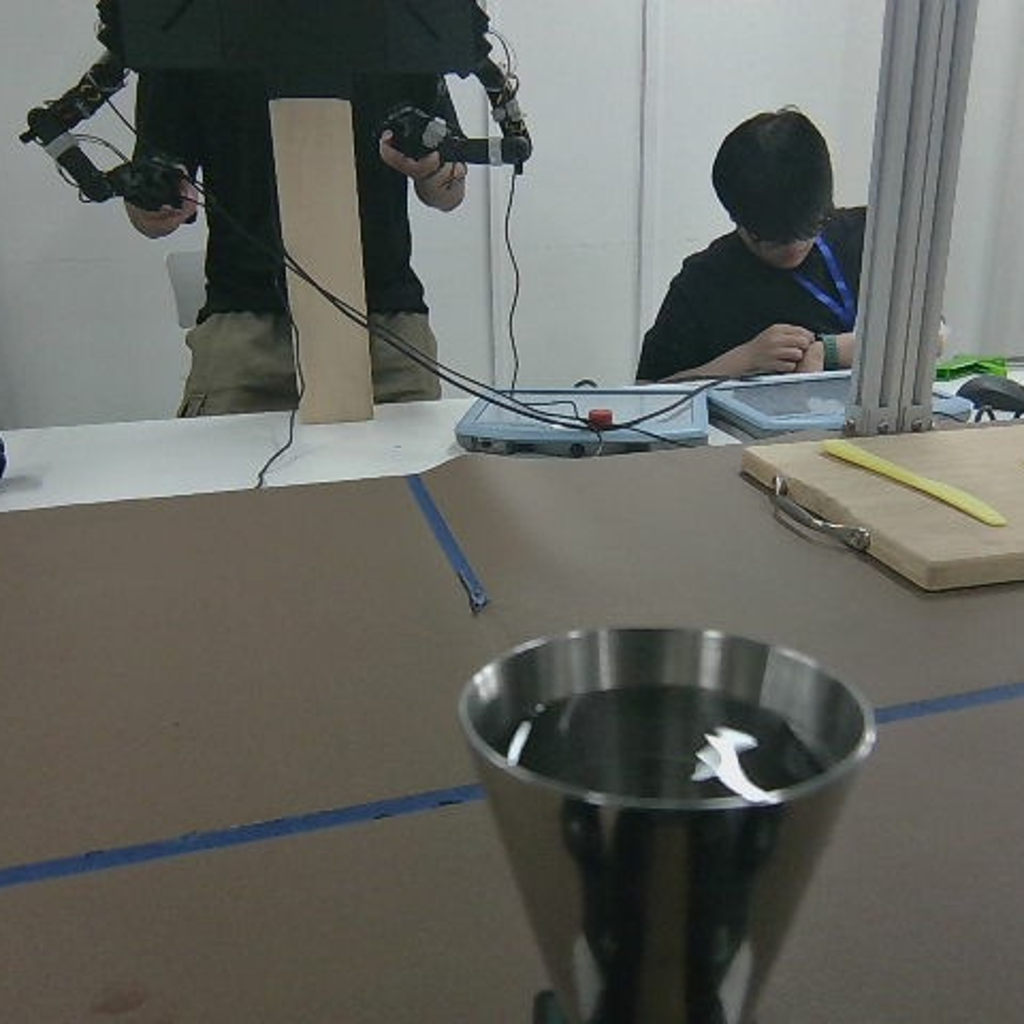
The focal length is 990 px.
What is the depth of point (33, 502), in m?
1.003
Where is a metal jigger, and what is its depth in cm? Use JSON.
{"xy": [668, 769], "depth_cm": 20.1}
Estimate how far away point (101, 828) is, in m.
0.346
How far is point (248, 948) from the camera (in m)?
0.292
